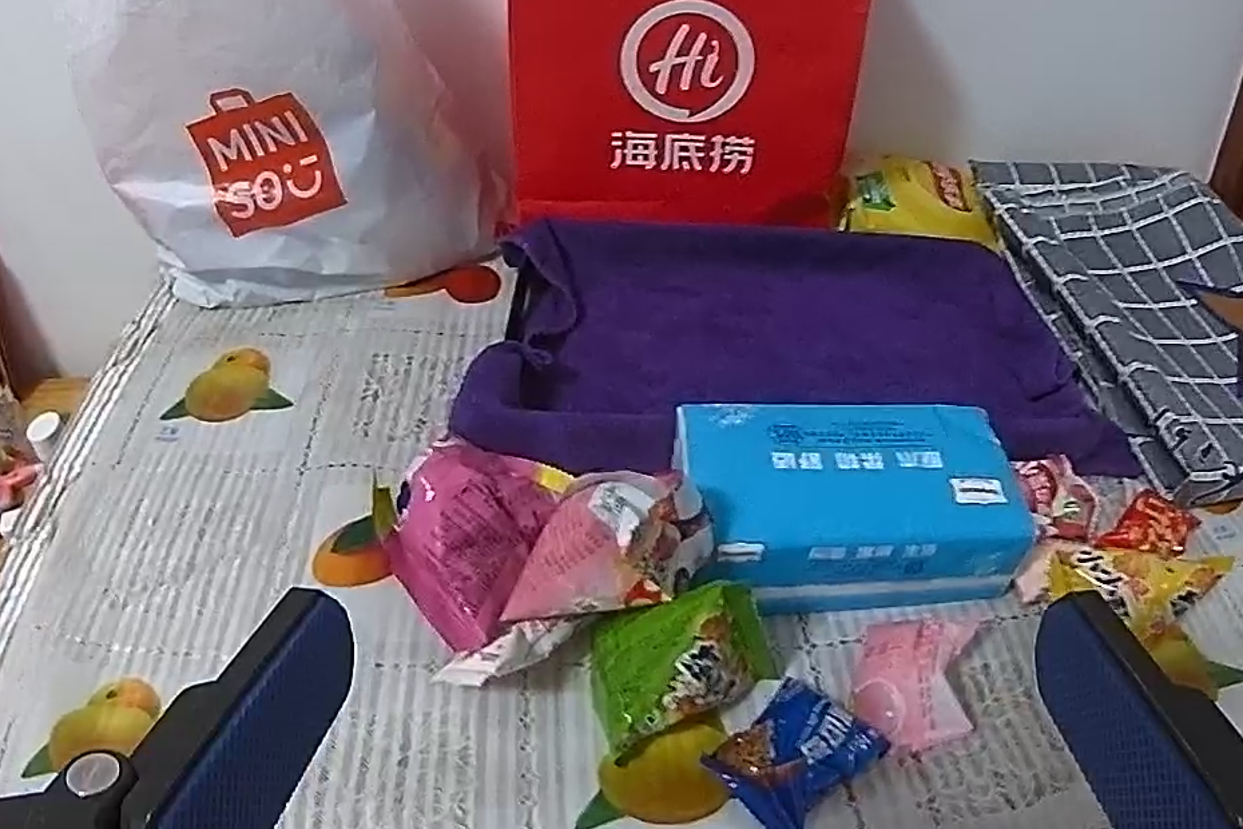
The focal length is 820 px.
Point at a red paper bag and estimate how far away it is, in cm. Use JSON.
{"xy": [684, 10], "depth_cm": 47.7}
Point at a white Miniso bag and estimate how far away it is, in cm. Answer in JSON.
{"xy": [261, 106], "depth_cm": 42.6}
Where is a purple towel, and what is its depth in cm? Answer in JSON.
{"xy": [632, 322], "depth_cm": 52.4}
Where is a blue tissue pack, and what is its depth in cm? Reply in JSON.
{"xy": [833, 504], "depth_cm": 33.6}
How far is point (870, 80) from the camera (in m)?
0.640
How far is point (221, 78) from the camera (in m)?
0.404
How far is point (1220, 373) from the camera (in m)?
0.499
